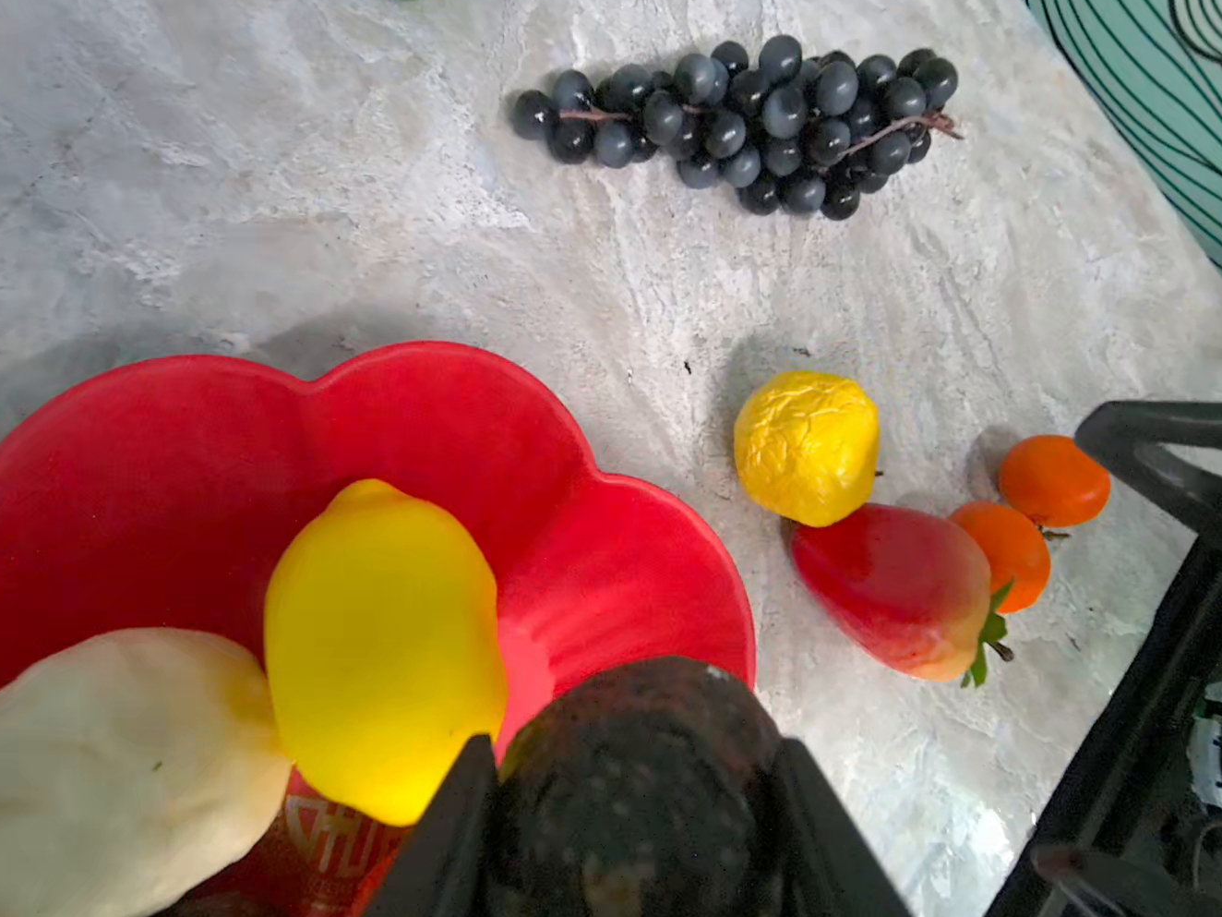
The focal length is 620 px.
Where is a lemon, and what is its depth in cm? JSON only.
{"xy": [808, 423], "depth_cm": 22.8}
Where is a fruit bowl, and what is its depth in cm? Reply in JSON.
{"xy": [131, 515], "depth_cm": 17.1}
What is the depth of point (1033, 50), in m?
0.396
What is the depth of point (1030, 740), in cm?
28.1
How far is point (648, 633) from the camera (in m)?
0.213
